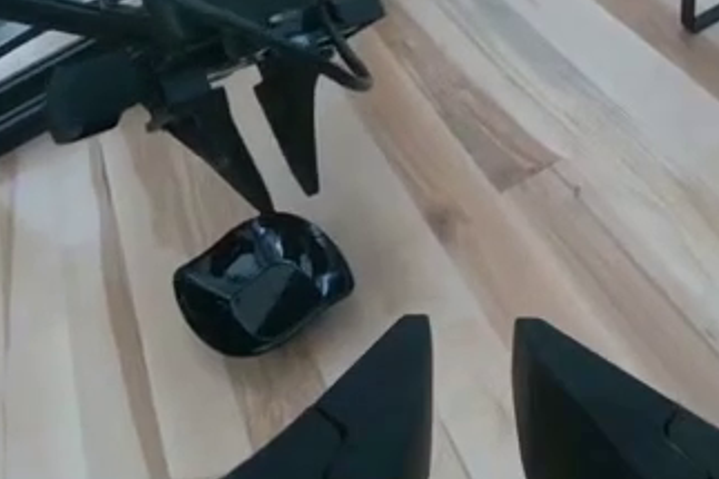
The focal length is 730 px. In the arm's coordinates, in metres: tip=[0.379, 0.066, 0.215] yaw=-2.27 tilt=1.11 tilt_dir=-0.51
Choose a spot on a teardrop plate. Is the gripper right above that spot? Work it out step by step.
Teardrop plate: pixel (263, 288)
Where the gripper would land: below the image
Offset right in the image ~ -0.152 m
Offset up in the image ~ 0.162 m
Image right, in the arm's axes = (cos(yaw), sin(yaw)) = (cos(-2.27), sin(-2.27)) = (-0.644, -0.765)
Image up, in the arm's axes = (-sin(yaw), cos(yaw)) = (0.765, -0.644)
Move = offset right * image right + offset up * image up = -0.152 * (-0.644, -0.765) + 0.162 * (0.765, -0.644) = (0.222, 0.012) m
New position = tip + move = (0.379, 0.066) + (0.222, 0.012) = (0.601, 0.078) m
Length of the move = sqrt(0.222**2 + 0.012**2) = 0.222 m
Lined up (within 0.02 m)? 0.222 >= 0.02, so no
